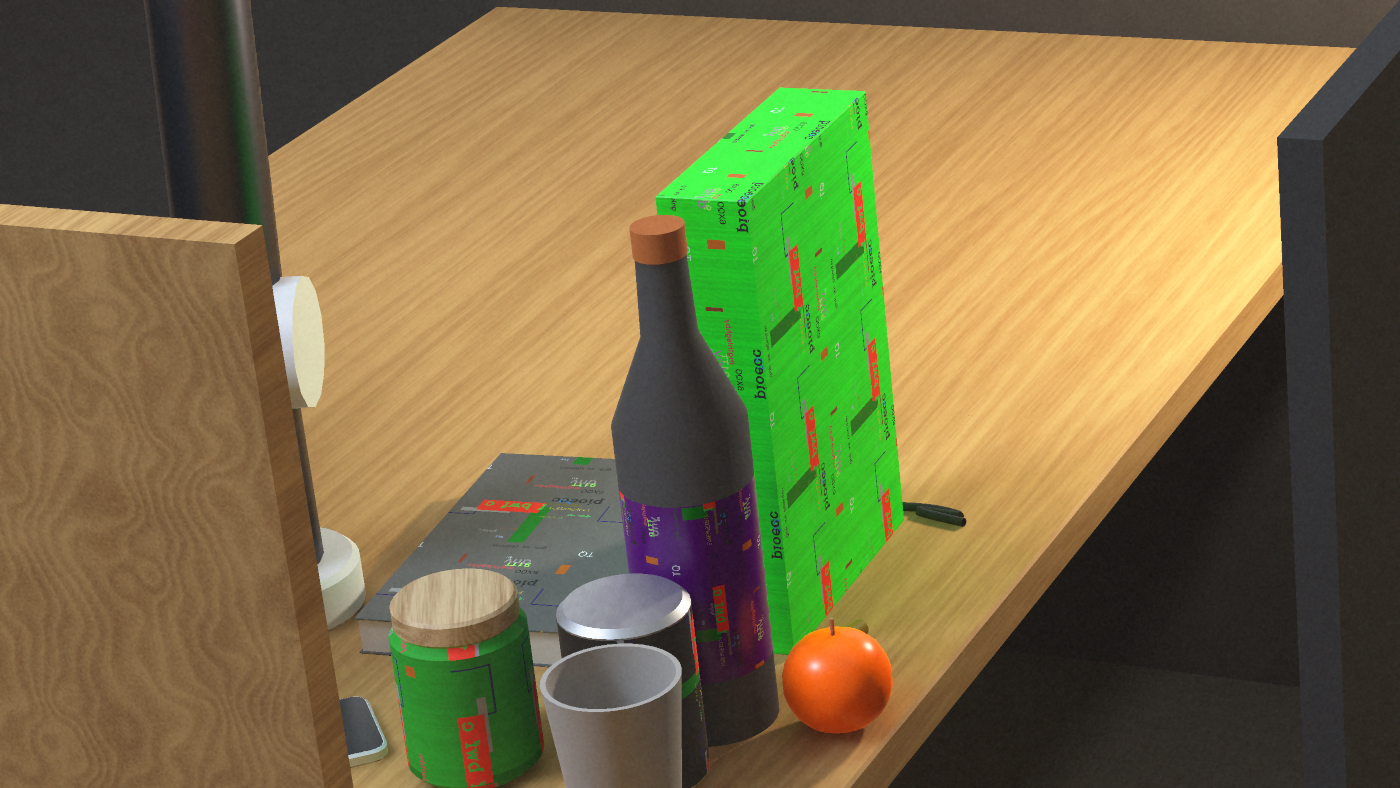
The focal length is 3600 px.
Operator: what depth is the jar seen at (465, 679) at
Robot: ~198 cm.
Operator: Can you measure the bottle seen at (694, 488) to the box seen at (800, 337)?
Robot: ~16 cm.
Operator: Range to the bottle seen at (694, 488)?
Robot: ~197 cm.
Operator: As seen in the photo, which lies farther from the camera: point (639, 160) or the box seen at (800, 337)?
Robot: Point (639, 160).
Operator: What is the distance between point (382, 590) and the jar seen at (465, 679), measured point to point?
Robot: ~24 cm.
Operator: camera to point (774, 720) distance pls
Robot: ~205 cm.
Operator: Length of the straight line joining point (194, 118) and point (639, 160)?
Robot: ~87 cm.
